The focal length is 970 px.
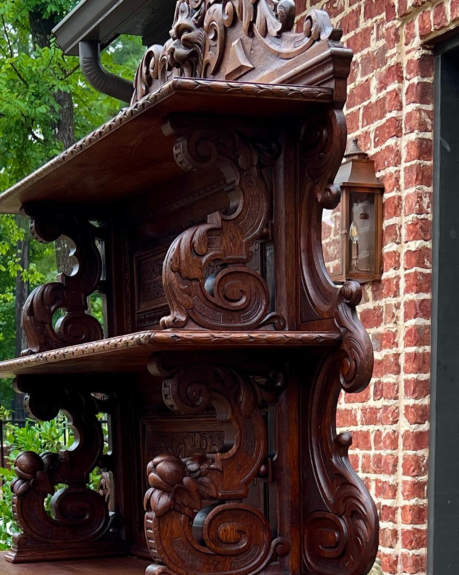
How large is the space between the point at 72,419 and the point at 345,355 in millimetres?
1547

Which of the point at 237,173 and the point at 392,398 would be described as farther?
the point at 392,398

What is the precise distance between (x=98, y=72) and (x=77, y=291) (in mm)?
2781

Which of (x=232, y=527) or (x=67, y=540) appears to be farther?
(x=67, y=540)

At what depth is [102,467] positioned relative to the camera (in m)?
3.53

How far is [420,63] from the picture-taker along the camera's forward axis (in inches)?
134

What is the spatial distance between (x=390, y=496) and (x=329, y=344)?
4.47 feet

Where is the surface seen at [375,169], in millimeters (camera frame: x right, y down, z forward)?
(546, -439, 3616)

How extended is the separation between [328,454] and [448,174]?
139cm

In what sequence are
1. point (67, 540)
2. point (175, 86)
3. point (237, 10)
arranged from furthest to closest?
point (67, 540), point (237, 10), point (175, 86)

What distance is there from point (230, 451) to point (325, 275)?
1.58ft

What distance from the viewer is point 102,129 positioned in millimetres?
2388

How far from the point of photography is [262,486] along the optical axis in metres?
2.53

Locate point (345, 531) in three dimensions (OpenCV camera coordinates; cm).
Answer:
(27, 56, 224)

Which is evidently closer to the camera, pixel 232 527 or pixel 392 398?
pixel 232 527

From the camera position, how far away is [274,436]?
2.53 metres

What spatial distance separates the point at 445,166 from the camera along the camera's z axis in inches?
132

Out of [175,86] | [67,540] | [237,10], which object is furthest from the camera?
[67,540]

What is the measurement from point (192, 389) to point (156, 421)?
3.33 ft

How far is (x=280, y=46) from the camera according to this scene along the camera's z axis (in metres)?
2.37

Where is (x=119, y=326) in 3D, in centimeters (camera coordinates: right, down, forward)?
(-40, 14, 348)

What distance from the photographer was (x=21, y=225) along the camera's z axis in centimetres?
1720

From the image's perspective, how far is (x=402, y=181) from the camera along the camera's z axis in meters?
3.45
